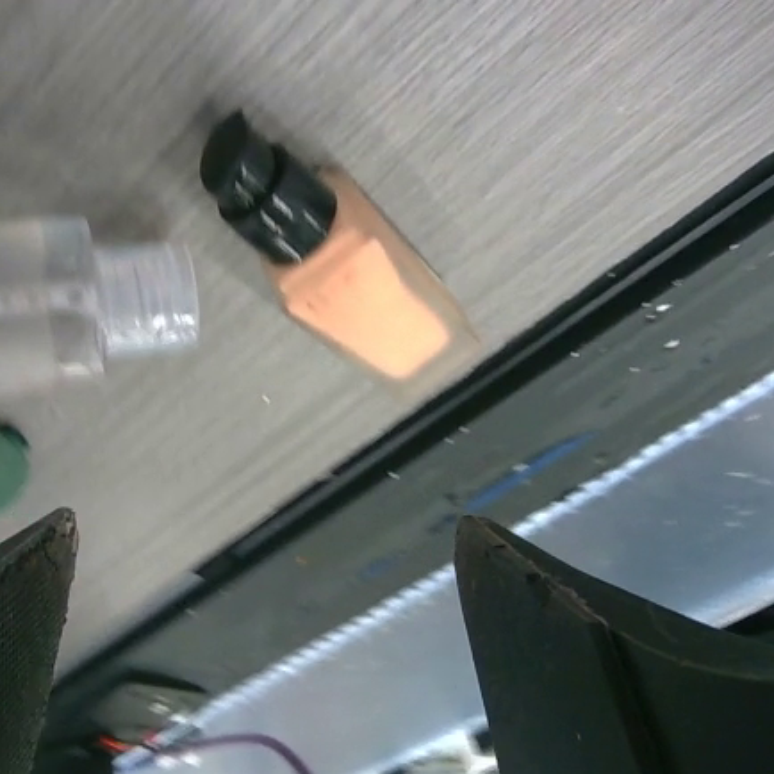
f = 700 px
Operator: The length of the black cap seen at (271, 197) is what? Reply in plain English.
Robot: A ruler laid along the black cap seen at (271, 197) would read about 3.4 centimeters.
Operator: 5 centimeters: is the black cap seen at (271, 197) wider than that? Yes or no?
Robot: no
